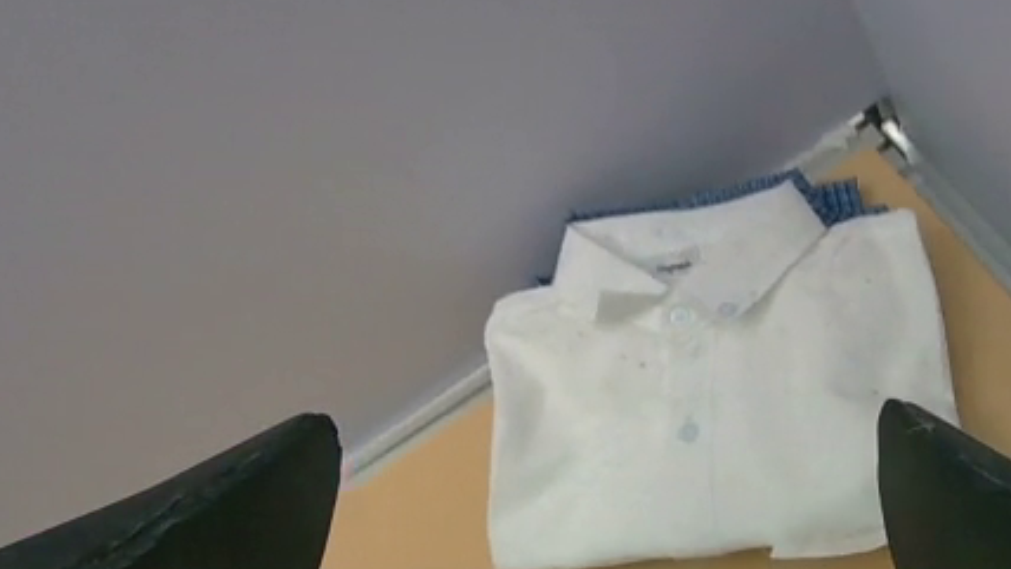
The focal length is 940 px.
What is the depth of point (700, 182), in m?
0.633
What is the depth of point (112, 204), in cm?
49.1
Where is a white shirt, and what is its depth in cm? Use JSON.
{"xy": [709, 360], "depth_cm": 54.2}
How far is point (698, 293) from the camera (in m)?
0.561
